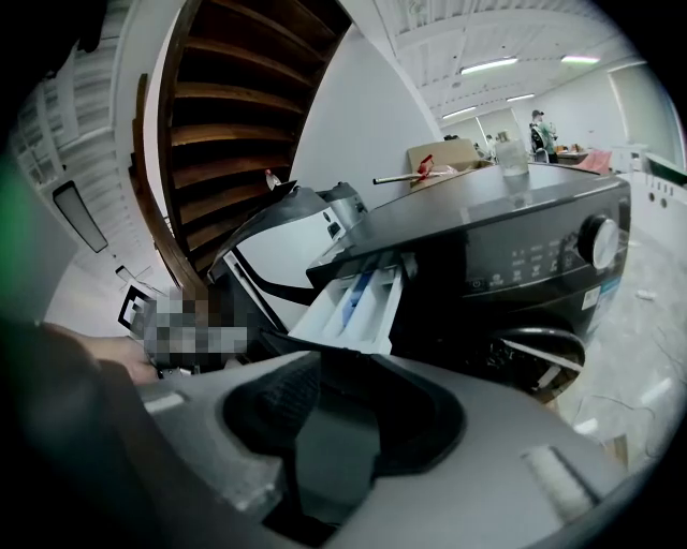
line length the surface at 272,209 to the surface at 323,125 ... 142.5 cm
the surface at 272,209 distance from viewpoint ... 54.5 cm
further back: the surface at 290,203 or the surface at 323,125 ... The surface at 323,125
camera proximity the surface at 266,242 vs the surface at 395,130 ... The surface at 266,242
3D dist the surface at 290,203 to the surface at 261,168 ... 113.7 cm
range to the surface at 400,144 ... 119.7 cm
range to the surface at 261,168 ... 125.5 cm
